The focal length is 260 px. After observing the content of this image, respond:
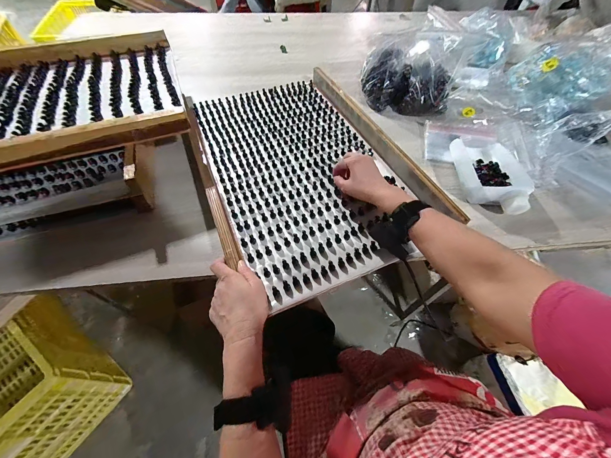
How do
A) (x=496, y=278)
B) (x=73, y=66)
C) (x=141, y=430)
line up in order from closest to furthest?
(x=496, y=278)
(x=73, y=66)
(x=141, y=430)

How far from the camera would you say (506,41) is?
755mm

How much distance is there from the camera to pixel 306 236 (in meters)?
0.464

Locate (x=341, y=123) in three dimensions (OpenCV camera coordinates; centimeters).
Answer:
(9.0, -25.9, 63.9)

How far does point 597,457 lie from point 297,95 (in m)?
0.772

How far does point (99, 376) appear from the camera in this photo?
79.9 cm

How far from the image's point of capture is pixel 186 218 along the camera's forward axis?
0.507 meters

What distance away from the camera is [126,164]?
449 millimetres

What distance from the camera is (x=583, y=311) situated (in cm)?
20.0

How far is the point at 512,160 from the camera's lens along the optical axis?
0.545m

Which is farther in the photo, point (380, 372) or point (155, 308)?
point (155, 308)

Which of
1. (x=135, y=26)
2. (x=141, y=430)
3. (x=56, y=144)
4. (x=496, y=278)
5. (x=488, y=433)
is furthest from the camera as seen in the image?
(x=135, y=26)

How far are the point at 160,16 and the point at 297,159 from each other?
0.941 m

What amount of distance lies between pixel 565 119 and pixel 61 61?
1.135 meters

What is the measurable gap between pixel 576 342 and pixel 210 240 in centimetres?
46.8

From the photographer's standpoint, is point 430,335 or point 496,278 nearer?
point 496,278

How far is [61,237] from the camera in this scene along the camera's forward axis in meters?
0.441

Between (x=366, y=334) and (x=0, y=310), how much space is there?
117.7cm

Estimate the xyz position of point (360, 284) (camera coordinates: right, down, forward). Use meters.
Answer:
(0.246, 0.247, 1.160)

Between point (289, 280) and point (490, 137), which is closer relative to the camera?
point (289, 280)

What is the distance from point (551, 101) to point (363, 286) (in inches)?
33.21

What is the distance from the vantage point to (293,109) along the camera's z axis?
2.192ft

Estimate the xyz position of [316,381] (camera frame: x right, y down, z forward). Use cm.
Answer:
(2.1, 28.2, 48.0)
